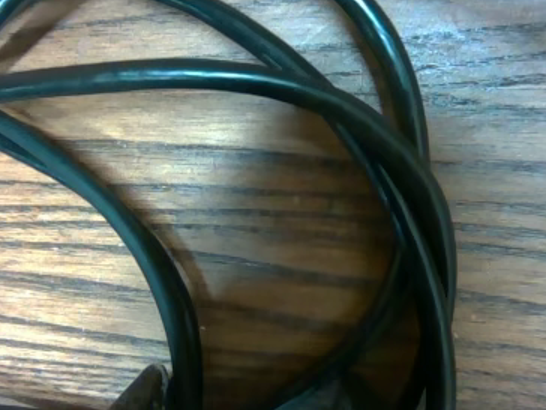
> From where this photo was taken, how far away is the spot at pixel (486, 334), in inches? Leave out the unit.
3.6
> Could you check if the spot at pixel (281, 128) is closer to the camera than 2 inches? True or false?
false
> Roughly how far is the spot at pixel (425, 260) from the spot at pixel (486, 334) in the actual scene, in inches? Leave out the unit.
0.8
